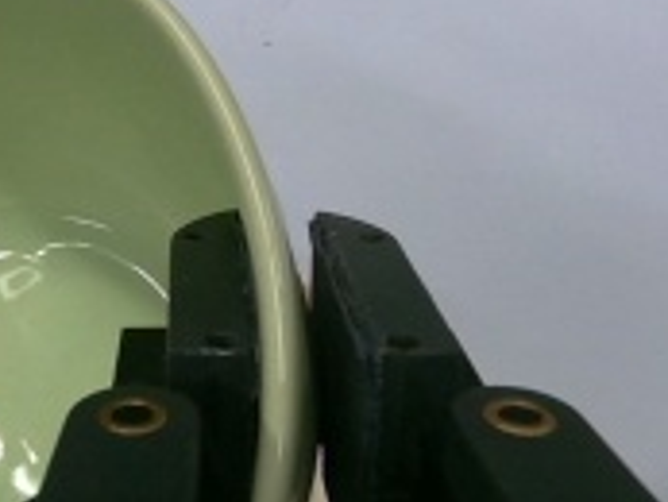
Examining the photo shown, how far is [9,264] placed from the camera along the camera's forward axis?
4.92 inches

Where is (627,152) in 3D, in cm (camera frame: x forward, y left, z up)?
(26.0, -8.4, 2.9)

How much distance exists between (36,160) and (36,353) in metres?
0.03

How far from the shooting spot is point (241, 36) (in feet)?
0.97

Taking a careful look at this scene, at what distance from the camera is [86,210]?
0.384 feet

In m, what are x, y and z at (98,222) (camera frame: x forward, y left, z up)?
(0.118, 0.034, 0.004)

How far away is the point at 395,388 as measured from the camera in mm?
75

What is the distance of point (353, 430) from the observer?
0.08m

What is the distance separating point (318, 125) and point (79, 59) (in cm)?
17.9

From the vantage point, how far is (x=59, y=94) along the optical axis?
3.92 inches

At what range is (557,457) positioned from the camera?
0.07m

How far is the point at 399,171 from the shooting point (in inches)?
10.27

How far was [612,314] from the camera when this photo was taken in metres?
0.23

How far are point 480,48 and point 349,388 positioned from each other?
22.5 centimetres

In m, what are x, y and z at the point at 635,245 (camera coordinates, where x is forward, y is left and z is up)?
(0.244, -0.081, 0.002)

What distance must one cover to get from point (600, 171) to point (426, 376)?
0.20 meters
